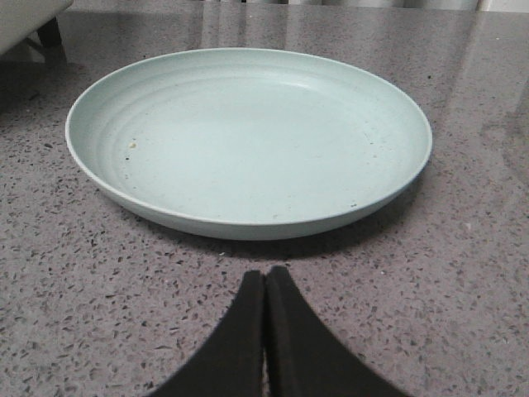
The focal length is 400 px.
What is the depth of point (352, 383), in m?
0.063
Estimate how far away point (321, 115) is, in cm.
29.0
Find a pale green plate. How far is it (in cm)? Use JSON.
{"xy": [241, 144], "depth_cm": 25.7}
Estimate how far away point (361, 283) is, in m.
0.177
